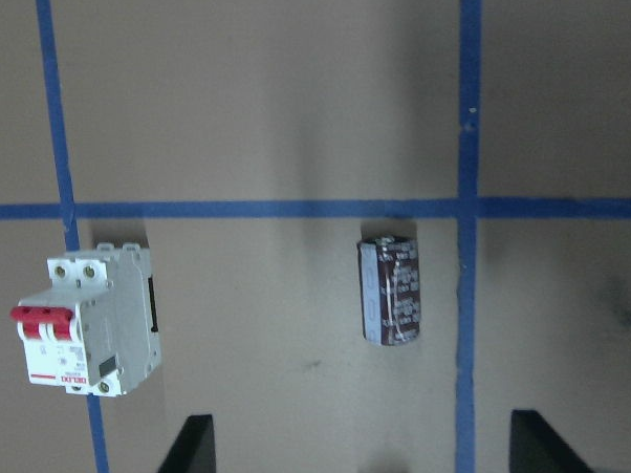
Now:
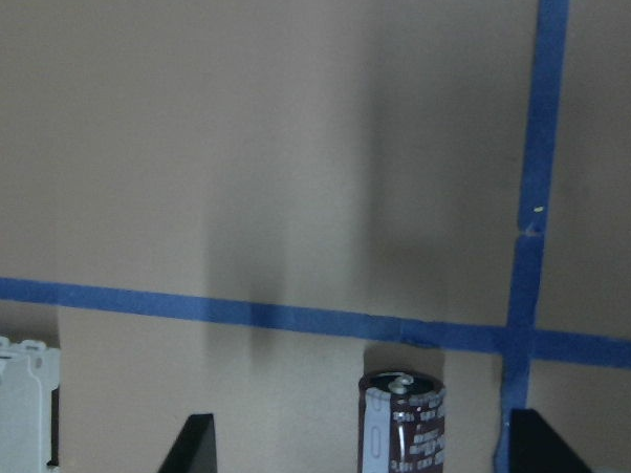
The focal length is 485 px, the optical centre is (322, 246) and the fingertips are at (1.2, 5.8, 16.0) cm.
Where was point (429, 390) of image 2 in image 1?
[403, 241]
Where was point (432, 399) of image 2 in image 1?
[404, 245]
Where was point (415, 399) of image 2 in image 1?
[392, 245]
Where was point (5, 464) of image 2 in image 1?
[127, 323]
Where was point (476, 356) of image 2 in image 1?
[438, 221]
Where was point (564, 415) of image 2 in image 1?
[503, 255]
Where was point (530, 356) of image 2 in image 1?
[476, 216]
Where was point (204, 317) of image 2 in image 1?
[247, 215]
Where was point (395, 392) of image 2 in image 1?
[380, 244]
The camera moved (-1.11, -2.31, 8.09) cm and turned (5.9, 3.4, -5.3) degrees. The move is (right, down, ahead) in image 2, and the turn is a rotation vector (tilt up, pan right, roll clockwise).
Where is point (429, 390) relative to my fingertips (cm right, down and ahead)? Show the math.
In image 1: (403, 241)
Lens distortion: small
Corrected for the turn = (403, 241) rotated by (-5.9, -3.4, 5.3) degrees = (372, 297)
Shift in y = 297 - 390 = -93 px
Pixels from centre = 297 - 246 = 51 px
Depth = (focal length · move down - pixels from centre · move ahead) / shift = (485 · (-2.31) - 51 · 8.09) / (-93) = (-1120.35 - 412.59) / (-93) = -1532.94 / (-93) = 16.5 cm
Right of the camera = (x - centre x) · depth / focal length = (429 - 322) · 16.5 / 485 = 3.6 cm
Down from the camera = (y - centre y) · depth / focal length = (390 - 246) · 16.5 / 485 = 4.9 cm
Offset = (right, down, depth) - fingertips = (3.6, 4.9, 16.5) - (1.2, 5.8, 16.0) = (2.4, -0.9, 0.5) cm
Would the fingertips close on that exact spot? maybe
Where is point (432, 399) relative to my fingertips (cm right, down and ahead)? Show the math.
In image 1: (404, 245)
Lens distortion: small
Corrected for the turn = (404, 245) rotated by (-5.9, -3.4, 5.3) degrees = (372, 301)
Shift in y = 301 - 399 = -98 px
Pixels from centre = 301 - 246 = 55 px
Depth = (focal length · move down - pixels from centre · move ahead) / shift = (485 · (-2.31) - 55 · 8.09) / (-98) = (-1120.35 - 444.95) / (-98) = -1565.3 / (-98) = 16.0 cm
Right of the camera = (x - centre x) · depth / focal length = (432 - 322) · 16.0 / 485 = 3.6 cm
Down from the camera = (y - centre y) · depth / focal length = (399 - 246) · 16.0 / 485 = 5.0 cm
Offset = (right, down, depth) - fingertips = (3.6, 5.0, 16.0) - (1.2, 5.8, 16.0) = (2.4, -0.8, 0.0) cm
Would the fingertips close on that exact spot? maybe
